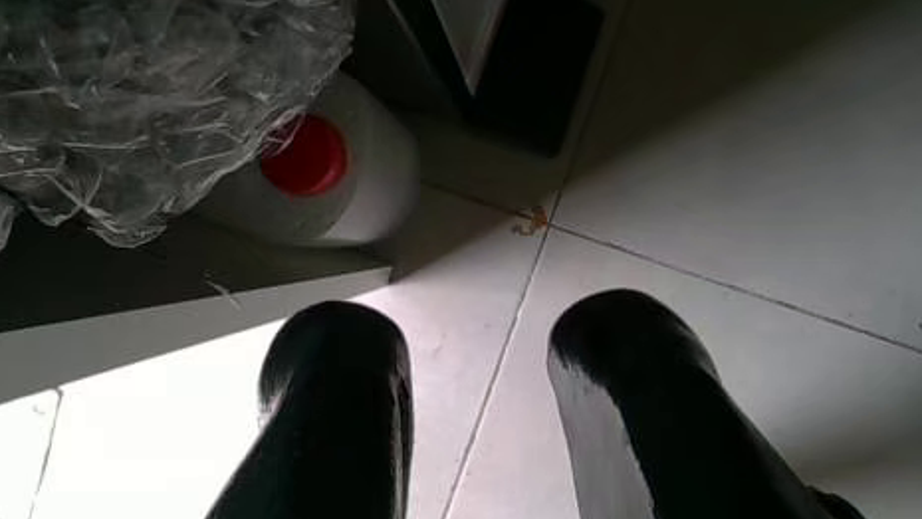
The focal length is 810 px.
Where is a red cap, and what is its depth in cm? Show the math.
Location: (322, 175)
Edges: (279, 190), (340, 132)
Apparent span = √((340 − 279)² + (190 − 132)²) = 84 px
Real span ≈ 4.2 cm
Distance = focal length × real span ÷ apparent span = 810 × 4.2 ÷ 84 = 40.5 cm
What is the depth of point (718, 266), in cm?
61.4
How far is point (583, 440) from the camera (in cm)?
9.5
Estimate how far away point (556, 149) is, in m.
0.622
